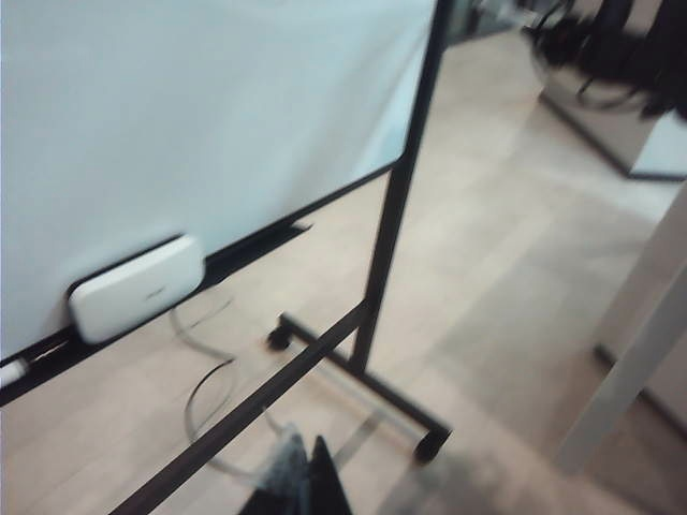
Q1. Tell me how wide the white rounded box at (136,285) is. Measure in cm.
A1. Approximately 6.2 centimeters

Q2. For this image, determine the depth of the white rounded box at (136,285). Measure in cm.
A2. Approximately 45.1 centimeters

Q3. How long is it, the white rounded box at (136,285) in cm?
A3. Approximately 13.5 centimeters

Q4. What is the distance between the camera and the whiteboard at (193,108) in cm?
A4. Approximately 44.7 centimeters

